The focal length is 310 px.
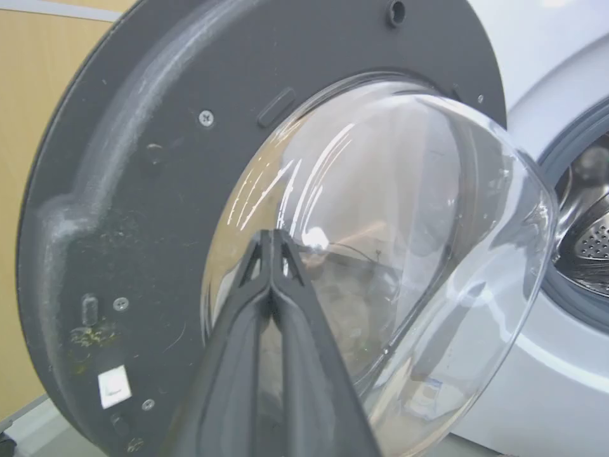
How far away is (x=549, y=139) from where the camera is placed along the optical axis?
389 mm

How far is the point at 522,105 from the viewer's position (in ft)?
1.266

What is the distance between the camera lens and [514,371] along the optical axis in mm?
492

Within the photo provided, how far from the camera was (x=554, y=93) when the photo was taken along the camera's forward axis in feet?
1.211

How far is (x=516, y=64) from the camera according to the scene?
36.3cm

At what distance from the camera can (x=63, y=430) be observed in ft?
1.942

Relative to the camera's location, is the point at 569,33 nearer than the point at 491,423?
Yes

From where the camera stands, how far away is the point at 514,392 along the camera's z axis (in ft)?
1.654

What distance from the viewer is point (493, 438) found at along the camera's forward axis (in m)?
0.554

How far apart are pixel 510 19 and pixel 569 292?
358 millimetres

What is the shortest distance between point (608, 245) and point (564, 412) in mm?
400

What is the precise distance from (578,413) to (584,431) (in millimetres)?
37

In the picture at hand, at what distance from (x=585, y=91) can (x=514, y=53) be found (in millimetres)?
89

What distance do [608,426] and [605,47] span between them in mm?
508

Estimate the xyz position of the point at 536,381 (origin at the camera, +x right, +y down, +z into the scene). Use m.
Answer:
(0.344, 0.228, 0.481)

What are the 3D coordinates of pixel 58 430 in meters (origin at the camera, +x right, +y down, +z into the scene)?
(-0.505, 0.419, 0.583)

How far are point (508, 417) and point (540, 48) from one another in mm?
542

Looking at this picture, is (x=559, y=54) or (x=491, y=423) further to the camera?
(x=491, y=423)

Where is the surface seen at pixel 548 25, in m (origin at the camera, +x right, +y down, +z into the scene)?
(0.266, -0.221, 0.340)

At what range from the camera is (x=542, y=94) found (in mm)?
374
